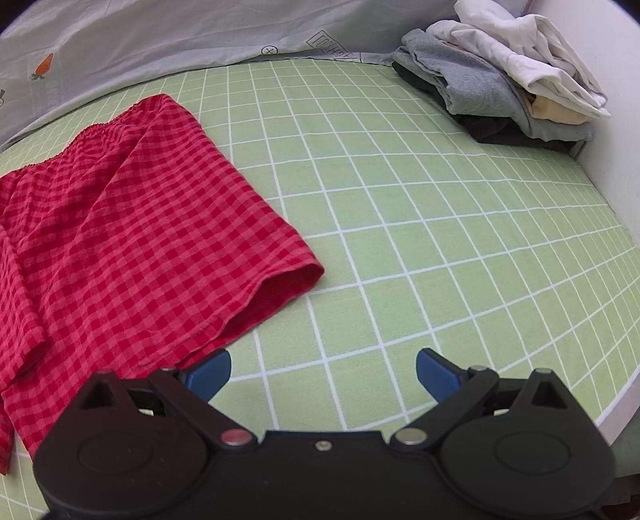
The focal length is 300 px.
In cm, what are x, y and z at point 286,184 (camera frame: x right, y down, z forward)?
(-3.5, -7.9, 24.2)

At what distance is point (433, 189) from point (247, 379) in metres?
0.226

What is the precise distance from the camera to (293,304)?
188 millimetres

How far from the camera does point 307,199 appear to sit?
23.5 cm

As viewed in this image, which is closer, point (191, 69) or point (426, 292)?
point (426, 292)

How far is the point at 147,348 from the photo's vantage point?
6.19 inches

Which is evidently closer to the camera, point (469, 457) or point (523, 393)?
point (469, 457)

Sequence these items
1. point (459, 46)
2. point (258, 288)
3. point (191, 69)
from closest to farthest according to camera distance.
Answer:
point (258, 288) < point (459, 46) < point (191, 69)

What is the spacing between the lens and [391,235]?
0.225 meters

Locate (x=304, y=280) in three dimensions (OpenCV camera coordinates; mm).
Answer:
(-15, 2, 189)

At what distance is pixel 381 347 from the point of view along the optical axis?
180 mm

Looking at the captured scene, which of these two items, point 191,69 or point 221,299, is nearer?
point 221,299

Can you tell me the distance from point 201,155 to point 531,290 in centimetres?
32.0

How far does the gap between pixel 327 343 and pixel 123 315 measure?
0.139m

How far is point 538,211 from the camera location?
10.74 inches

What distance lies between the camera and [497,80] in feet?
0.857

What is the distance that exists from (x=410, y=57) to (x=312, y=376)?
446mm

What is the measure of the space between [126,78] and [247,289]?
49.6 cm

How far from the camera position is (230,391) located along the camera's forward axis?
15.7 centimetres

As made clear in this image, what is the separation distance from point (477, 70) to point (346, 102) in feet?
0.585

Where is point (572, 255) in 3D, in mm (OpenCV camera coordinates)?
(270, -24, 247)

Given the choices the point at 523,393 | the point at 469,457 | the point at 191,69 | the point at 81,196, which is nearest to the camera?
the point at 469,457

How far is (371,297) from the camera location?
19.7cm
